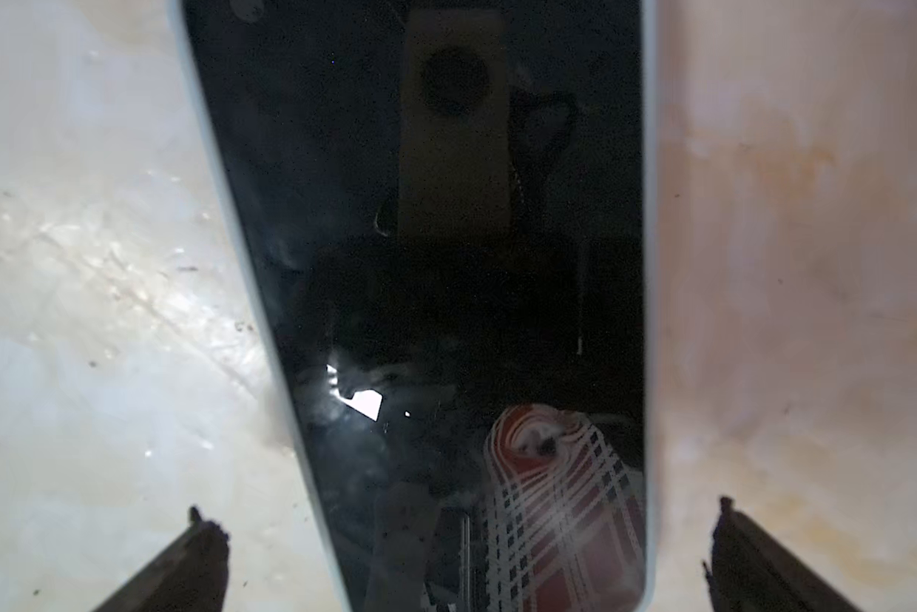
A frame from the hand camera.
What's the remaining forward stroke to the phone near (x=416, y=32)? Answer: 3.0 centimeters forward.
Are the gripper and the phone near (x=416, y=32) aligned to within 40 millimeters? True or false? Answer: False
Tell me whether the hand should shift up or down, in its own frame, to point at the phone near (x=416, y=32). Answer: Up.
